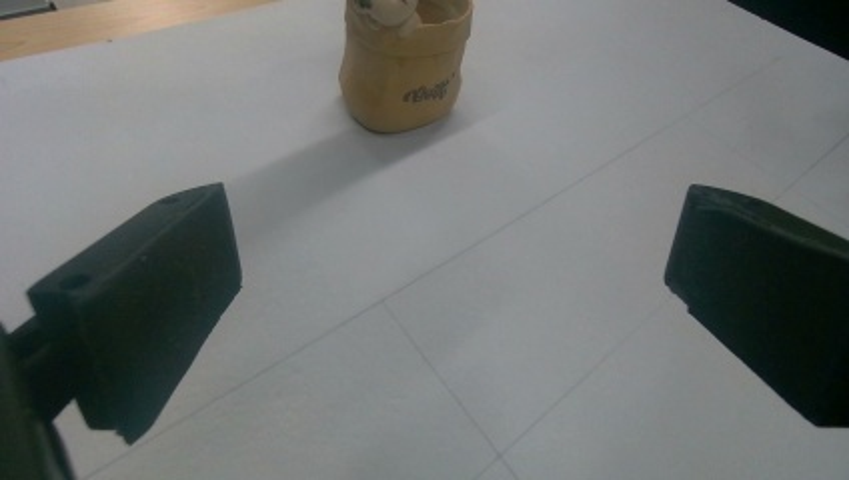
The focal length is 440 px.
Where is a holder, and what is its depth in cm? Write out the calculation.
Pixel: (407, 69)
Endpoints: (341, 67), (459, 67)
Apparent size = 459 - 341 = 118 px
Real size ~ 7.7 cm
Depth = focal length * real size / apparent size = 440 * 7.7 / 118 = 28.7 cm
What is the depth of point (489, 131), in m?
0.32
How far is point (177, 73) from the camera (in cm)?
31.5
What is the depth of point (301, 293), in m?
0.23
